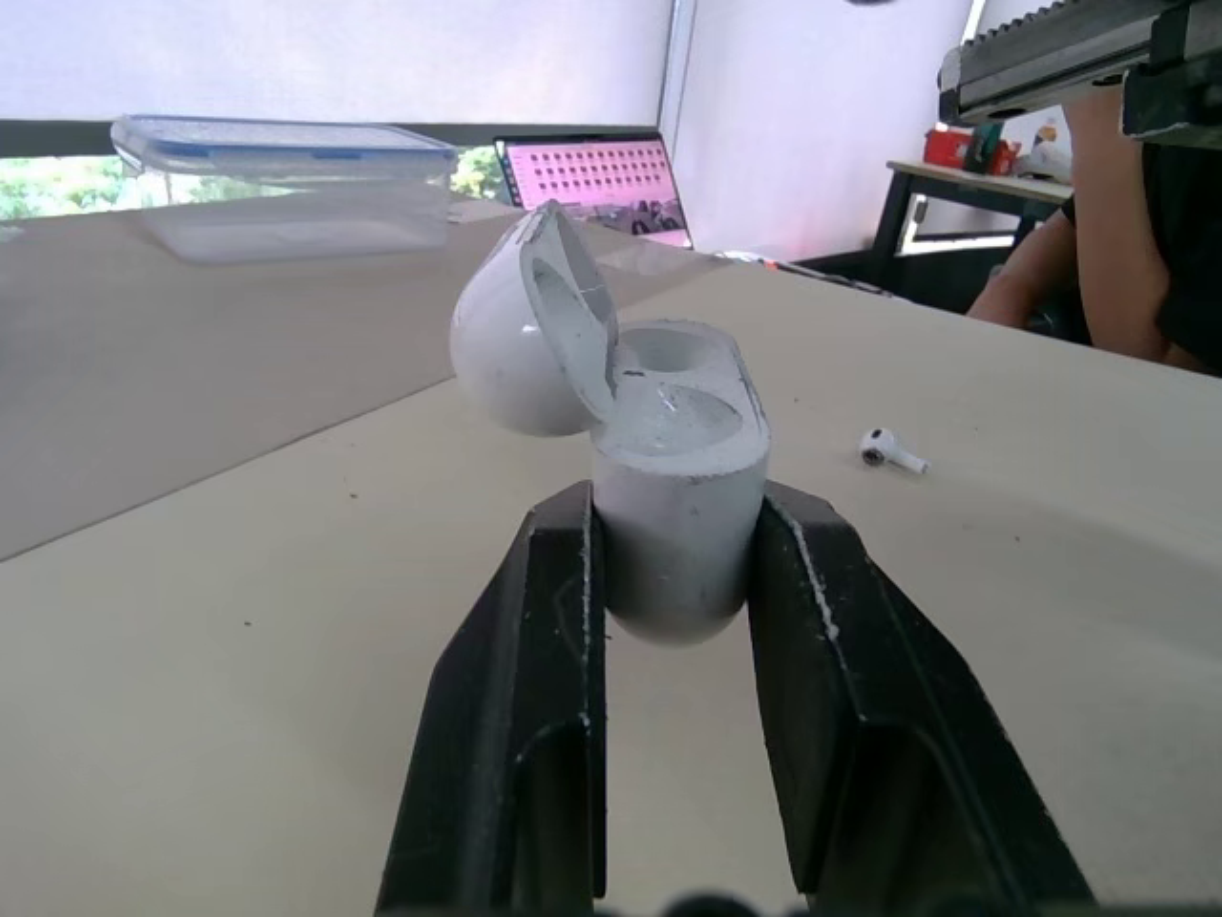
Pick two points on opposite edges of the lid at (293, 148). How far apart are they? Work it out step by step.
Real span ≈ 20.3 cm
Opposite edges: (113, 141), (452, 156)
Span in pixels = sqrt((452 - 113)^2 + (156 - 141)^2) = 339 px
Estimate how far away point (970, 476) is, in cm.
31.6
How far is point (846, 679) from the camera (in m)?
0.062
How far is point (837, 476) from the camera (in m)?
0.302
